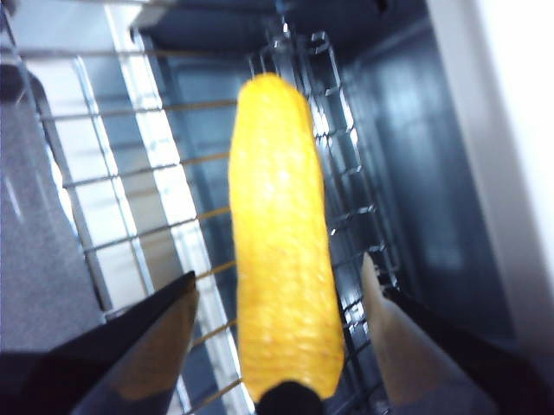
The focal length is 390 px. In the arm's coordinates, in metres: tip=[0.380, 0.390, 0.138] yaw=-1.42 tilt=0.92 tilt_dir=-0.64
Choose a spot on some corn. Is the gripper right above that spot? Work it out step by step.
Corn: at (281, 260)
Where the gripper would land: (283, 281)
Gap right in the picture ≈ -0.003 m
Gap up in the picture ≈ 0.008 m
Picture right, in the arm's axes = (cos(yaw), sin(yaw)) = (cos(-1.42), sin(-1.42)) = (0.150, -0.989)
Picture up, in the arm's axes = (-sin(yaw), cos(yaw)) = (0.989, 0.150)
Move = gap right × picture right + gap up × picture up = -0.003 × (0.150, -0.989) + 0.008 × (0.989, 0.150) = (0.007, 0.004) m
New position = tip + move = (0.380, 0.390) + (0.007, 0.004) = (0.387, 0.394) m
Length of the move = √(0.007² + 0.004²) = 0.008 m
Lined up (within 0.02 m)? 0.008 < 0.02, so yes
